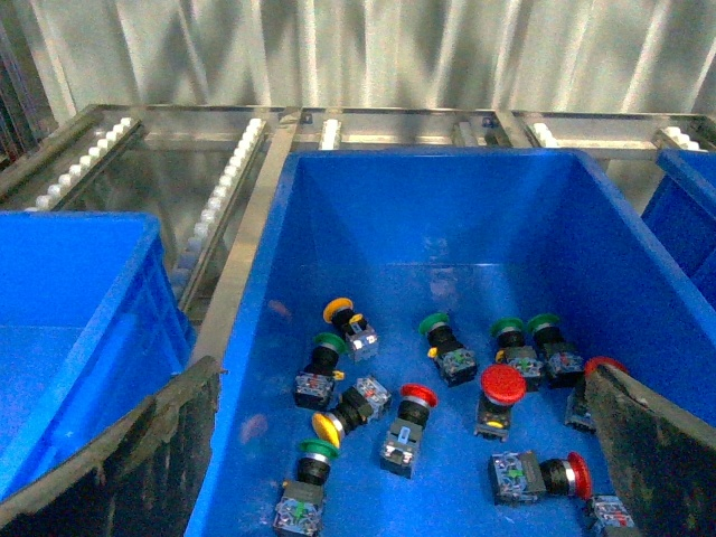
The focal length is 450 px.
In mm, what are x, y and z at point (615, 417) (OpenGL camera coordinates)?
(53, -29, -91)

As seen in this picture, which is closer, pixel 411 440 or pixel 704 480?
pixel 704 480

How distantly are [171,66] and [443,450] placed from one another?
959mm

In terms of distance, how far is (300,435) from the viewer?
17.53 inches

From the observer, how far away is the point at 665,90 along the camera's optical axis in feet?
3.177

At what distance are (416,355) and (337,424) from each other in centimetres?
14.5

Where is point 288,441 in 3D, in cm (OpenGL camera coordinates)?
(-6.5, -15.9, -42.5)

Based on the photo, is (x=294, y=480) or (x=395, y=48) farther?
(x=395, y=48)

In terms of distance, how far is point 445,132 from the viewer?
3.228ft

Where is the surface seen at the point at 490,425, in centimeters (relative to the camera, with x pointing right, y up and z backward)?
(13.3, -15.0, -44.0)

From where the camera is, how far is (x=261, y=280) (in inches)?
15.17

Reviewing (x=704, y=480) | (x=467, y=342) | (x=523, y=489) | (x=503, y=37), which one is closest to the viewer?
(x=704, y=480)

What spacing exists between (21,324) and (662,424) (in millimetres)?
675

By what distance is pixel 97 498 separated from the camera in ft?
0.210

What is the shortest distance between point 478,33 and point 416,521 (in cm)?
93.4

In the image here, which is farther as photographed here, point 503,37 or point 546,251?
point 503,37

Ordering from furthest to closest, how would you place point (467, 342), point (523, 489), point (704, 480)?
1. point (467, 342)
2. point (523, 489)
3. point (704, 480)

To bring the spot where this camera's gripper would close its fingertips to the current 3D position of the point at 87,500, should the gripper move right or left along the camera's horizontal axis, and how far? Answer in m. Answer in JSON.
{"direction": "left", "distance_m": 0.047}

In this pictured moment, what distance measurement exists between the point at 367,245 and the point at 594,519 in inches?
16.16

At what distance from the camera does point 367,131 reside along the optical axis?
3.237 feet

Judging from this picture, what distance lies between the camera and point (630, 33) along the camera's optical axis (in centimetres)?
93.0

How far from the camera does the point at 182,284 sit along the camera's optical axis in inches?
23.34

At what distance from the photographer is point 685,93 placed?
97.0 cm

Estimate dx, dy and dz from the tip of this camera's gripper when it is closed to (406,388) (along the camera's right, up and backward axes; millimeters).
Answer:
(44, -98, -364)

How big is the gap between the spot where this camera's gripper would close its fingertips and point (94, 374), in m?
0.297

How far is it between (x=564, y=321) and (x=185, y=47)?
3.043 feet

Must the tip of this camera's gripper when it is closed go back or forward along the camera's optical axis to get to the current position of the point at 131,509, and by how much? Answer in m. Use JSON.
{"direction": "back", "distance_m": 0.030}
